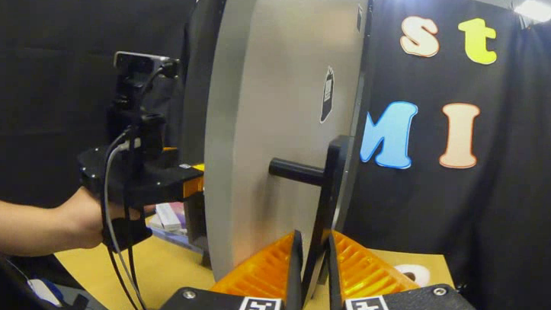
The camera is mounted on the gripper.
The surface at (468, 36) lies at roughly 715 millimeters from the camera.
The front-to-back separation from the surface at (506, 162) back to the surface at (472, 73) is 98 millimeters.
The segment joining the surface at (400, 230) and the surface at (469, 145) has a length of 483 millimeters.
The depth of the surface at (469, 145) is 734 millimeters.
